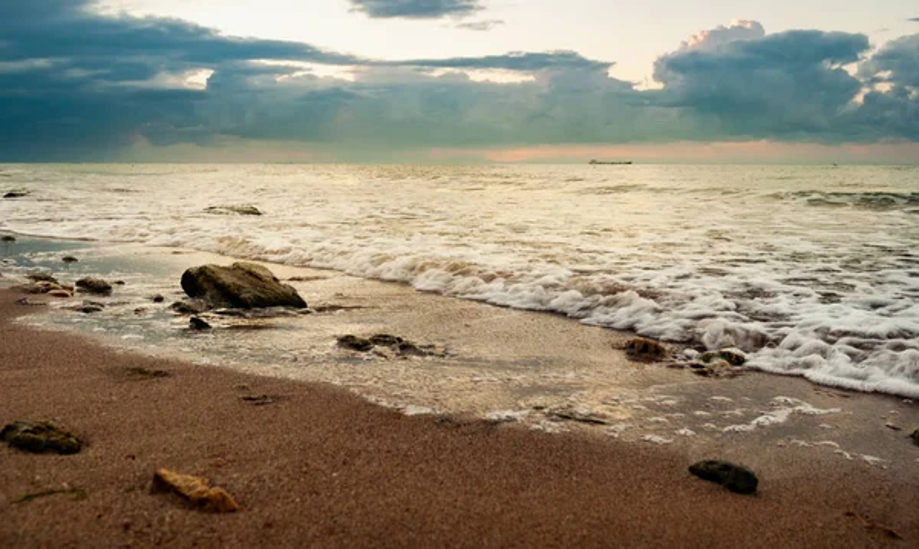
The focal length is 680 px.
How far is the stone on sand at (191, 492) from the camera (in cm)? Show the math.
Endpoints: (155, 470), (238, 511)
True span ≈ 36.6 cm
Span in the image = sqrt((238 - 155)^2 + (511 - 470)^2) = 93 px
Depth = focal length * true span / span in the image = 680 * 36.6 / 93 = 267.6 cm
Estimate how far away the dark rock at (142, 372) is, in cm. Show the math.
Endpoints: (119, 372), (171, 372)
True span ≈ 35.3 cm
Span in the image = 171 - 119 = 52 px
Depth = focal length * true span / span in the image = 680 * 35.3 / 52 = 461.6 cm
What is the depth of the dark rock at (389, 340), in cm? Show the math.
Endpoints: (368, 339), (405, 341)
True span ≈ 30.5 cm
Span in the image = sqrt((405 - 368)^2 + (341 - 339)^2) = 37 px
Depth = focal length * true span / span in the image = 680 * 30.5 / 37 = 560.5 cm
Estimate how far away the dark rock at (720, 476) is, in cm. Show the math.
Endpoints: (689, 465), (757, 488)
True span ≈ 33.7 cm
Span in the image = sqrt((757 - 689)^2 + (488 - 465)^2) = 72 px
Depth = focal length * true span / span in the image = 680 * 33.7 / 72 = 318.3 cm
